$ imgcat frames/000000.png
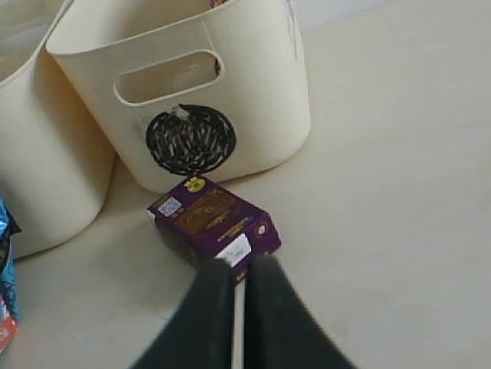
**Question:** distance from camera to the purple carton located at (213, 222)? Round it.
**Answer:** about 41 cm

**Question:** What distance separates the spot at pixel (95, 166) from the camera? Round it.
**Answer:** about 52 cm

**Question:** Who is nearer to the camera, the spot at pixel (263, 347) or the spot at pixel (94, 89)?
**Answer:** the spot at pixel (263, 347)

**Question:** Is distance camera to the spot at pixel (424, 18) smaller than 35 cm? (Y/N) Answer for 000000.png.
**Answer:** N

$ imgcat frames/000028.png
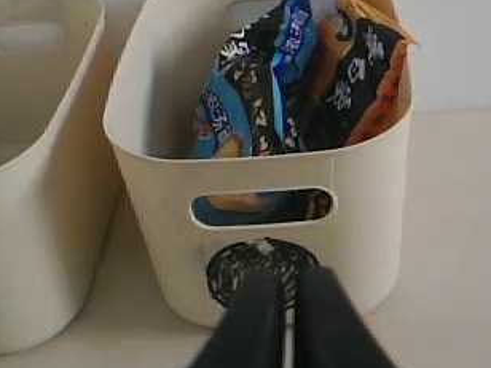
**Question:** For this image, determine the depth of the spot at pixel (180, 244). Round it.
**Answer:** about 46 cm

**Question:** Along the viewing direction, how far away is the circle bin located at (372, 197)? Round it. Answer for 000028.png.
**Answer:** about 44 cm

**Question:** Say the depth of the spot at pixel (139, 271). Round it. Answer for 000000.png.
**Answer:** about 45 cm

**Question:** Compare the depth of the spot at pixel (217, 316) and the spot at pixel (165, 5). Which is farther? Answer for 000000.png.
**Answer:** the spot at pixel (165, 5)

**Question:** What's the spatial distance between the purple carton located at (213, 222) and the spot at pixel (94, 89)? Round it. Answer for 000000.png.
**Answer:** about 13 cm

